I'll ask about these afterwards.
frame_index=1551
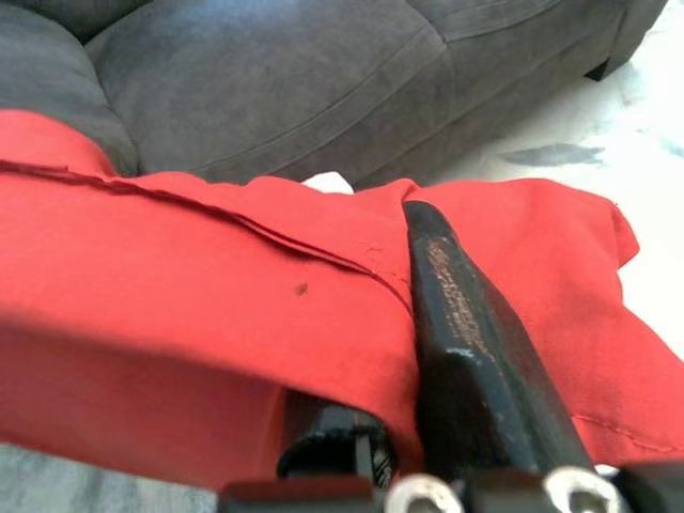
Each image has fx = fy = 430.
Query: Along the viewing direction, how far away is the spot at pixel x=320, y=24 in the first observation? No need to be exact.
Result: approximately 26 inches
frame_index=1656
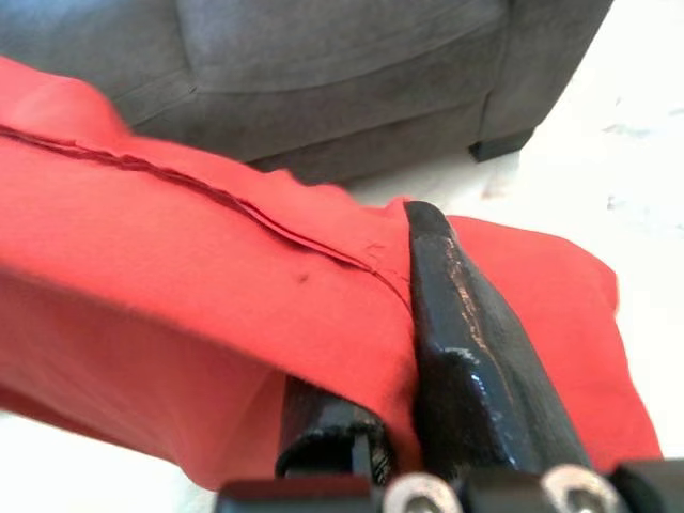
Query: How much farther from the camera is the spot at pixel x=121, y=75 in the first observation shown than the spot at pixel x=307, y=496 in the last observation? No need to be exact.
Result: 25 inches
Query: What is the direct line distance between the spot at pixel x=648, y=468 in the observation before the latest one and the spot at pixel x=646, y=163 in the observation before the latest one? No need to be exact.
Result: approximately 44 inches
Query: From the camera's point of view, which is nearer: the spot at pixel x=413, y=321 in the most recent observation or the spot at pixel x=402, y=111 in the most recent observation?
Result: the spot at pixel x=413, y=321 in the most recent observation
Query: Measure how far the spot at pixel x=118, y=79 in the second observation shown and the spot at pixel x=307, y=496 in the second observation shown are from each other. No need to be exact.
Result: approximately 30 inches
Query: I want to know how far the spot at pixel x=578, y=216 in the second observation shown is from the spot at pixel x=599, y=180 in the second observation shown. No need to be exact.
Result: approximately 5 inches
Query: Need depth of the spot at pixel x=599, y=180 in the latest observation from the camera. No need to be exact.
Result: approximately 37 inches
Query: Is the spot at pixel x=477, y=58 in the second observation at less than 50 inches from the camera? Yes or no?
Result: yes
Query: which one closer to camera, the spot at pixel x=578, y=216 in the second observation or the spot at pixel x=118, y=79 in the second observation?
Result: the spot at pixel x=118, y=79 in the second observation
